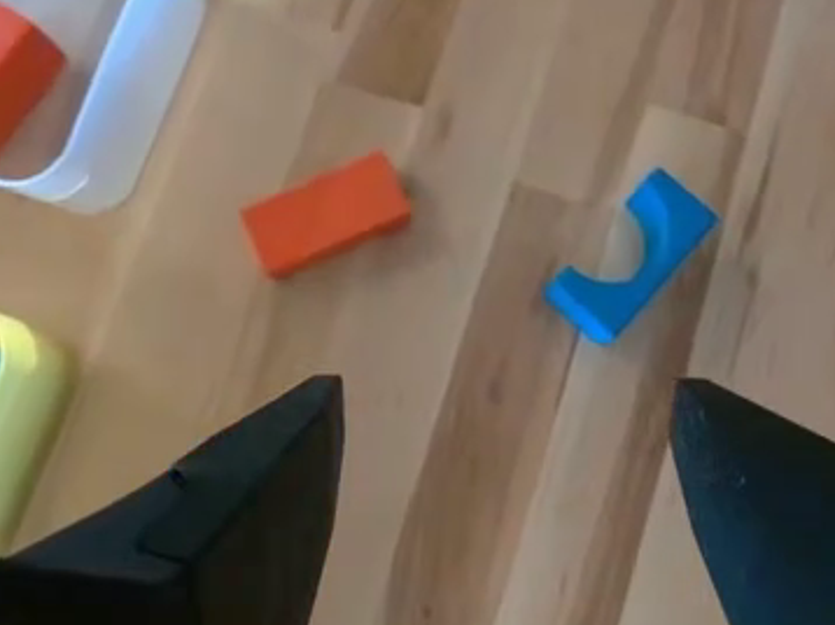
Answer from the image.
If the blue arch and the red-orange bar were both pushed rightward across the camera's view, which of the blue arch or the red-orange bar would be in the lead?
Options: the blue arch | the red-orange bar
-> the blue arch
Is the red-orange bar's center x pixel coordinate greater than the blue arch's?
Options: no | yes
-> no
